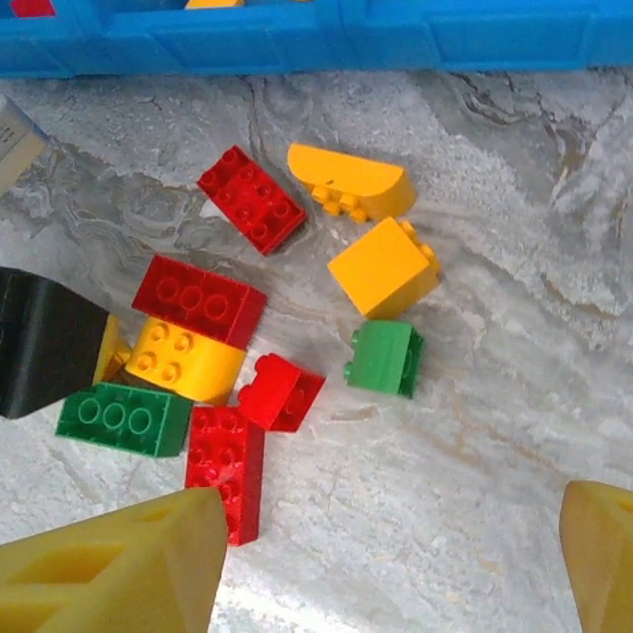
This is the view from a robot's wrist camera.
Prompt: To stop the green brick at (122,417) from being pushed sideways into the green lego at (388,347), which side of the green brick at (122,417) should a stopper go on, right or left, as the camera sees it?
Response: Right.

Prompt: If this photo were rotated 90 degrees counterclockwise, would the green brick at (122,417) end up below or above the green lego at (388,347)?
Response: Below.

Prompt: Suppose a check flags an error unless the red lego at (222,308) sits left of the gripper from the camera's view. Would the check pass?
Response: Yes.

